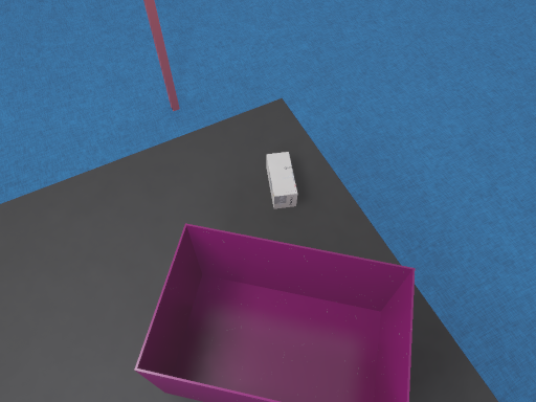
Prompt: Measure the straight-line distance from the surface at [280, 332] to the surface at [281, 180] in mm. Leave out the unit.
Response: 280

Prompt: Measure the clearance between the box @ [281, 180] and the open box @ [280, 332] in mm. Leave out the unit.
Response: 159

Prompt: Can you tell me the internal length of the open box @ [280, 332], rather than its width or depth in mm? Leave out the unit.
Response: 320

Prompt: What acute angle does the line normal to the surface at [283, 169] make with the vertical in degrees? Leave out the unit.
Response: 0

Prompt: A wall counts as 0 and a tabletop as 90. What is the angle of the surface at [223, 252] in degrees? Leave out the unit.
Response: 0

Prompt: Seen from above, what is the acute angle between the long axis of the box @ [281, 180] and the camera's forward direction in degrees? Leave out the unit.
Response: 9

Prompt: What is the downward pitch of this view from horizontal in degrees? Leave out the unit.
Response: 59

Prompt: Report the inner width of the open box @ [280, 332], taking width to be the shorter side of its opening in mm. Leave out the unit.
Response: 199

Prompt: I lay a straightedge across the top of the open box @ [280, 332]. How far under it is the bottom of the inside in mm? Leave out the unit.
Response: 191

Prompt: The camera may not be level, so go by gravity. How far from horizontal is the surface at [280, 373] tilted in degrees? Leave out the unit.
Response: 0

